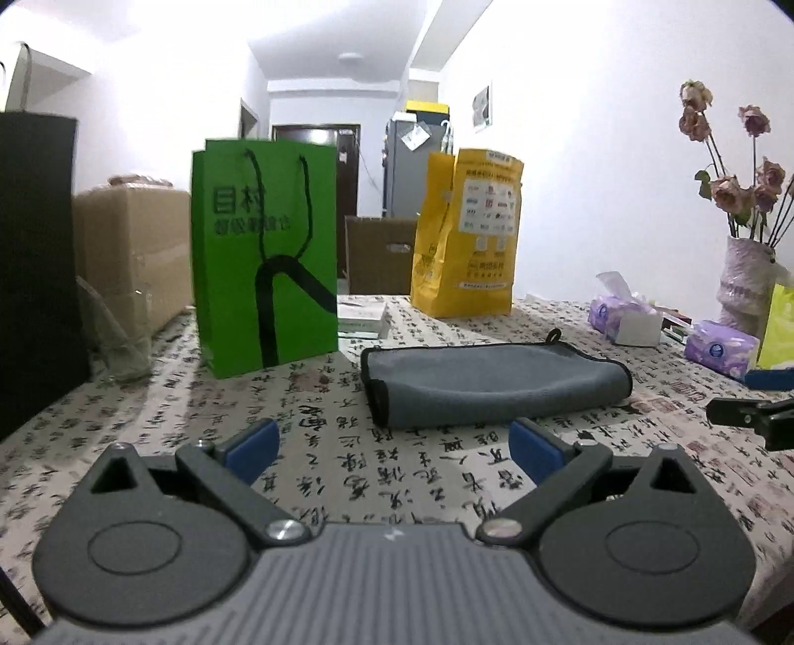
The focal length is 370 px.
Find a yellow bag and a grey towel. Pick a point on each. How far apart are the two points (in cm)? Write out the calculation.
Yellow bag: pixel (467, 229), depth ≈ 62.0 cm
Grey towel: pixel (533, 372), depth ≈ 39.7 cm
Gap across the image ≈ 22.6 cm
Depth gap = 62.0 − 39.7 = 22.3 cm
Distance = √(gap across the image² + depth gap²) = √(22.6² + 22.3²) = 31.7 cm
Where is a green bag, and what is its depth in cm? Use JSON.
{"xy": [263, 207], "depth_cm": 38.1}
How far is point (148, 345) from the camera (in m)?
0.379
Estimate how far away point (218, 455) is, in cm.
9.9
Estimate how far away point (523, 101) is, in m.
1.643
